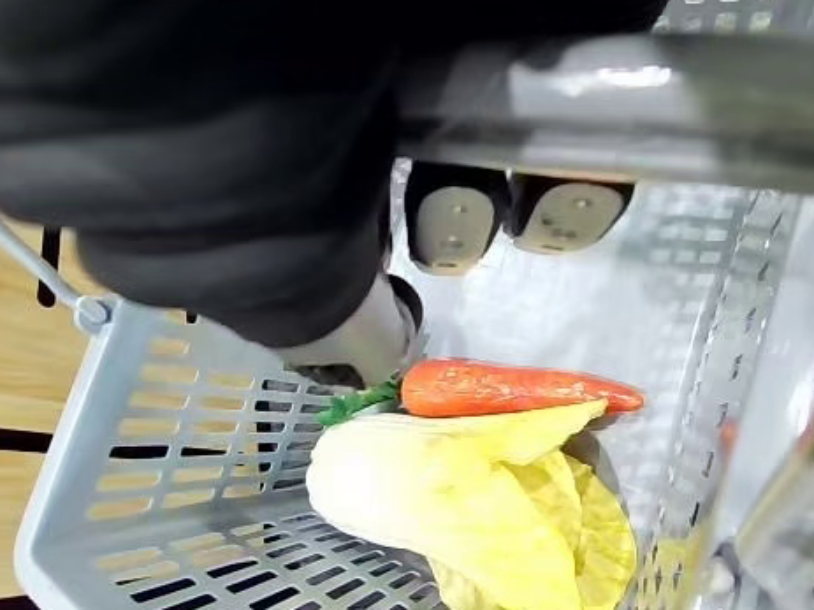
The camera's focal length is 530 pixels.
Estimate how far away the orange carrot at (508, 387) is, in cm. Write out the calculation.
Actual size ≈ 12.9 cm
Endpoints: (401, 387), (632, 387)
Apparent size = 632 − 401 = 231 px
Distance from the camera = focal length × actual size / apparent size = 530 × 12.9 / 231 = 29.6 cm
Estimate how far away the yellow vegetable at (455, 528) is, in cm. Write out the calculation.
Actual size ≈ 14.3 cm
Endpoints: (357, 535), (625, 518)
Apparent size = √((625 − 357)² + (535 − 518)²) = 269 px
Distance from the camera = focal length × actual size / apparent size = 530 × 14.3 / 269 = 28.2 cm
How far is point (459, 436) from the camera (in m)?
0.280
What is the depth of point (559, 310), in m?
0.346
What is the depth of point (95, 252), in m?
0.066
